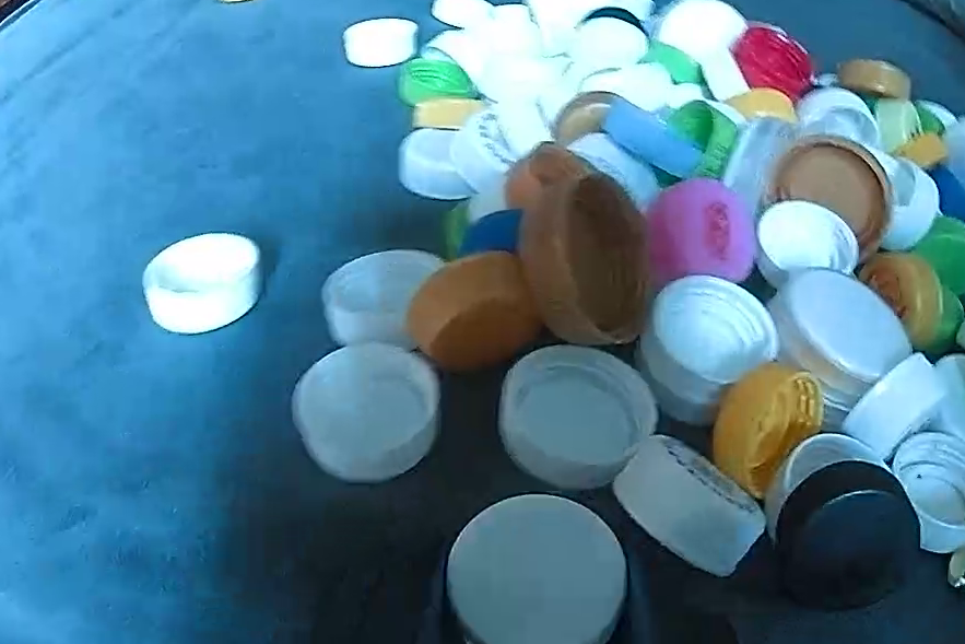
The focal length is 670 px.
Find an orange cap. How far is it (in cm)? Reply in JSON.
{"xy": [471, 313], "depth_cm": 14.1}
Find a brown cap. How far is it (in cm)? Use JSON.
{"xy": [596, 258], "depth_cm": 14.3}
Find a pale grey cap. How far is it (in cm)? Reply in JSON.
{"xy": [537, 582], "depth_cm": 11.1}
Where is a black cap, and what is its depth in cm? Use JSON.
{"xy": [845, 531], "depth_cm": 11.7}
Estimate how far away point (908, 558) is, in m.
0.12
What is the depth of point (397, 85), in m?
0.25
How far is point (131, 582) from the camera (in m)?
0.12
